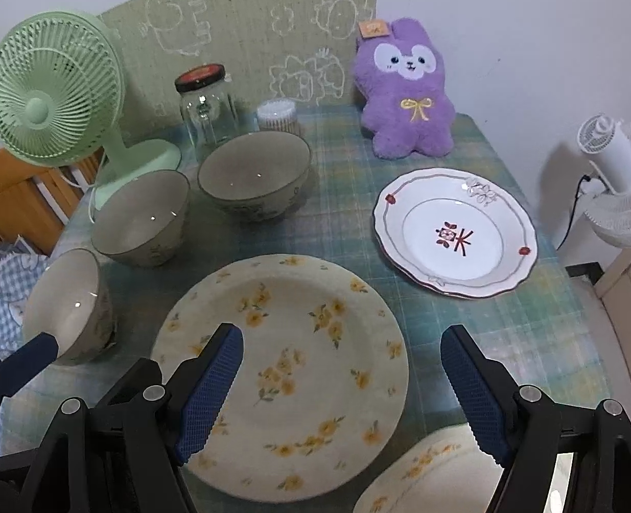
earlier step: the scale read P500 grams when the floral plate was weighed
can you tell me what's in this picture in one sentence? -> a robot gripper is over a table with a plaid cloth, holding plates, bowls, a glass jar, a green fan and a purple plush toy.
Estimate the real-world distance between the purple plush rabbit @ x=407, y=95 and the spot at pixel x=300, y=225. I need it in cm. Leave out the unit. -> 22.3
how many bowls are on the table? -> three bowls
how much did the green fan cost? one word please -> unknown
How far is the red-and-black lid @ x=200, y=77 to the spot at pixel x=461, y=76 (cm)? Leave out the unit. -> 42.7
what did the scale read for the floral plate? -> the scale read P500 grams.
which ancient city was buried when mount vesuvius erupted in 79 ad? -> pompeii was buried by that eruption.
